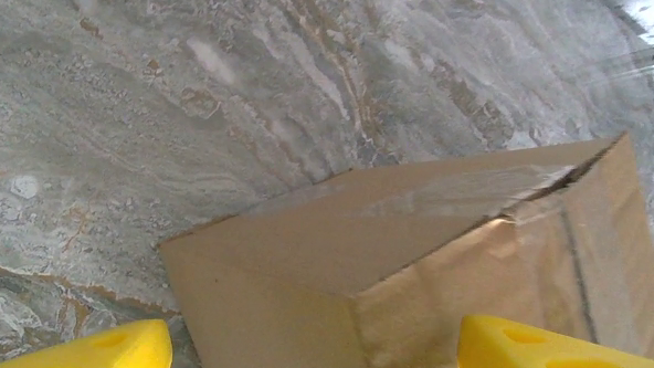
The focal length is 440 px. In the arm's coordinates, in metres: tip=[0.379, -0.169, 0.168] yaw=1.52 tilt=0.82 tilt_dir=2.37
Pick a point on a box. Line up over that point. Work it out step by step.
Box: pixel (326, 297)
Spot straight below the gripper: (312, 340)
Error right in the picture: about 0.000 m
Error up in the picture: about 0.010 m
Picture right, in the arm's axes = (cos(yaw), sin(yaw)) = (cos(1.52), sin(1.52)) = (0.051, 0.999)
Picture up, in the arm's axes = (-sin(yaw), cos(yaw)) = (-0.999, 0.051)
Move = error right * picture right + error up * picture up = 0.000 * (0.051, 0.999) + 0.010 * (-0.999, 0.051) = (-0.010, 0.001) m
Goal = tip + move = (0.379, -0.169) + (-0.010, 0.001) = (0.369, -0.168) m
Length of the move = sqrt((-0.010)^2 + 0.001^2) = 0.010 m
Lined up before moving (within 0.02 m)? 0.010 < 0.02, so yes
